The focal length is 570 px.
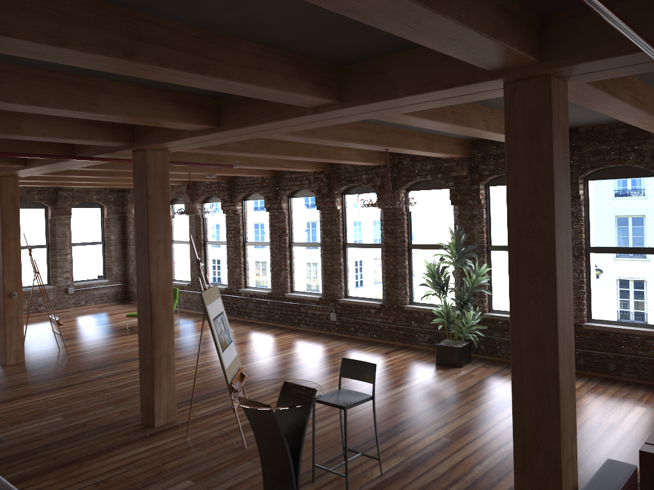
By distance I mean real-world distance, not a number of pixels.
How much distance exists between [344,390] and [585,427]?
108 inches

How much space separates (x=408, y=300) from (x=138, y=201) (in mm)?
5210

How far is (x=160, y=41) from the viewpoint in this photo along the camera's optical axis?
3.03m

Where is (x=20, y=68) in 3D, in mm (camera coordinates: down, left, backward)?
(-1032, 2100, -3880)

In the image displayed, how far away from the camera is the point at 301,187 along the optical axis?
11237mm

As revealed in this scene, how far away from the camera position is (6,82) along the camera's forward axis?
3811mm

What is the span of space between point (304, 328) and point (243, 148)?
5.16 metres

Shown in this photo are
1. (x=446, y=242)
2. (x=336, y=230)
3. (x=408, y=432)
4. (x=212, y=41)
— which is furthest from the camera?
(x=336, y=230)

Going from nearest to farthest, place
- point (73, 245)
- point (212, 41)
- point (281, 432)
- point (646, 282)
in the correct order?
1. point (212, 41)
2. point (281, 432)
3. point (646, 282)
4. point (73, 245)

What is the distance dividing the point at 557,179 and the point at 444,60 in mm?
1025

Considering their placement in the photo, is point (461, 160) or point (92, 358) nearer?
point (461, 160)

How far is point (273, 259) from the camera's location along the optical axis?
11.9 metres

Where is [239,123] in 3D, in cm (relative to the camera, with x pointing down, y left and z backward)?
(-84, 76, -495)

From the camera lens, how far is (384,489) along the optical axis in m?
4.70

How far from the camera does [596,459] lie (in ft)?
16.9

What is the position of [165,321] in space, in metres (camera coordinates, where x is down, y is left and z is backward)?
(1.16, 1.81, -6.36)

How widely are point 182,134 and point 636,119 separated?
4376 millimetres

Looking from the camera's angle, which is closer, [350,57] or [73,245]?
[350,57]

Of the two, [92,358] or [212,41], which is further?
[92,358]

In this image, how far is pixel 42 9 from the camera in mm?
2576

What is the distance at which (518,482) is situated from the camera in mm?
3486

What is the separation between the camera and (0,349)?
9306 millimetres

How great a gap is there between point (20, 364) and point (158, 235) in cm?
481
